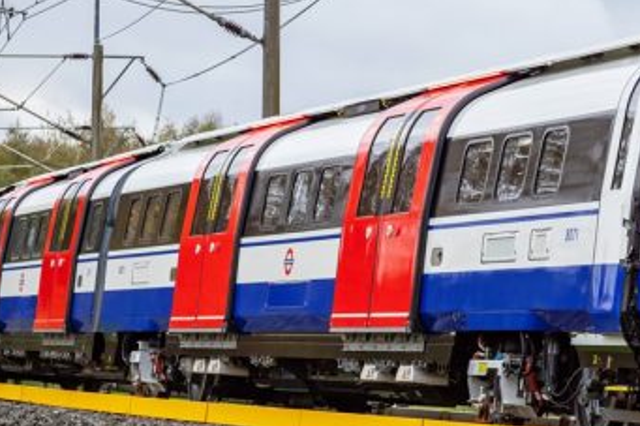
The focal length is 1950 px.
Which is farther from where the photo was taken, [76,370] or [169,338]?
[76,370]

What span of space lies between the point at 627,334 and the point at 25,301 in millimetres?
18146

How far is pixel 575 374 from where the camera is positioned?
609 inches

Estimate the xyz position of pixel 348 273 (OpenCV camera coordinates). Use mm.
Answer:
(271, 575, 18760)

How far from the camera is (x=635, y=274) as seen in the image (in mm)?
13906

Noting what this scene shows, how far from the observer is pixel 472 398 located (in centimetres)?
1718

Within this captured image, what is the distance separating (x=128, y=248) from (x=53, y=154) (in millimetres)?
51534

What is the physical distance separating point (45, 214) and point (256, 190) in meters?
9.23

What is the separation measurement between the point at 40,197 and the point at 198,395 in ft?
24.9

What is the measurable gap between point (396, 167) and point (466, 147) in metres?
1.27

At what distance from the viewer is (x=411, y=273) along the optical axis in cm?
1738

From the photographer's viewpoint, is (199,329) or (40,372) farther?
(40,372)

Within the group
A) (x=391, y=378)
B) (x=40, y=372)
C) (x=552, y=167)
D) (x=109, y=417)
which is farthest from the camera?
(x=40, y=372)

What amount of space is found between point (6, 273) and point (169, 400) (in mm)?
10505

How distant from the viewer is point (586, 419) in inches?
600

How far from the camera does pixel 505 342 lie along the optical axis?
16450mm

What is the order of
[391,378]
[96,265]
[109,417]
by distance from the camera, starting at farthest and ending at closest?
[96,265] > [109,417] > [391,378]

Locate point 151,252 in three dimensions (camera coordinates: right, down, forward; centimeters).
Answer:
(-211, 49, 2472)

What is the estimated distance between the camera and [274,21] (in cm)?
2629

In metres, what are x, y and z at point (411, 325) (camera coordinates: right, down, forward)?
(0.82, 1.00, 17.32)

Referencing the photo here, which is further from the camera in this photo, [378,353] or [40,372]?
[40,372]

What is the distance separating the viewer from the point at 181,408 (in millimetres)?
21947

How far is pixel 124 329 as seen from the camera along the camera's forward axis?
25.7 metres
